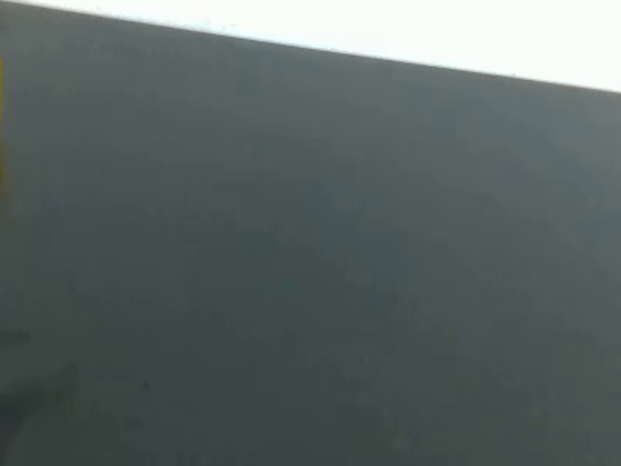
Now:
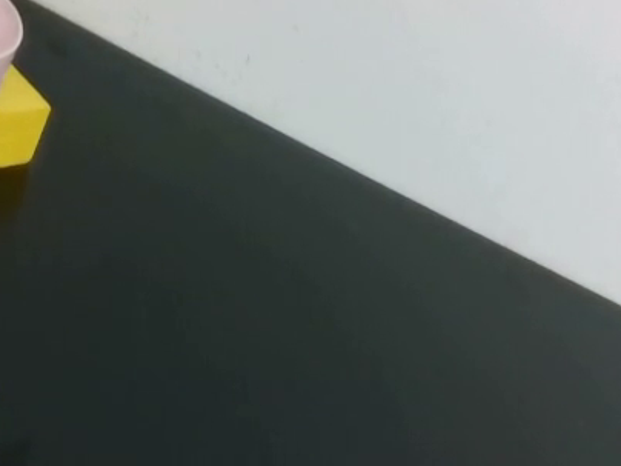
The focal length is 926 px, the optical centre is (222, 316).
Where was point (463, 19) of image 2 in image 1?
out of view
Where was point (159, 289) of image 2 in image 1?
[167, 204]
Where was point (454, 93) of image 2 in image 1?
out of view
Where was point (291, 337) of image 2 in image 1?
[319, 214]
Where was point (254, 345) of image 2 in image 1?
[283, 230]
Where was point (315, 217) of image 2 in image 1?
[306, 104]
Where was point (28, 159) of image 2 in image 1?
out of view
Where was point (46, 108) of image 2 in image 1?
out of view
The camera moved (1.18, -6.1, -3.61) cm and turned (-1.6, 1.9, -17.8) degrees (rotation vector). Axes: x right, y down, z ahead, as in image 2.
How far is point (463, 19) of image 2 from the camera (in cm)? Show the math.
Match in image 1: out of view, so can't triangulate
Depth by eye: about 58.0 cm
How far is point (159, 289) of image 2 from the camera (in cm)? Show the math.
Match in image 1: (167, 204)
Lens distortion: small
With the camera's turn undone = (167, 204) rotated by (1.6, -1.9, 17.8) degrees = (177, 162)
Disparity in y = 162 - 289 = -127 px
Pixels from centre = 162 - 316 = -154 px
Depth = (focal length * move down - pixels from centre * move ahead) / disparity = (926 * (-6.1) - (-154) * (-3.61)) / (-127) = (-5648.6 - 555.94) / (-127) = -6204.54 / (-127) = 48.9 cm
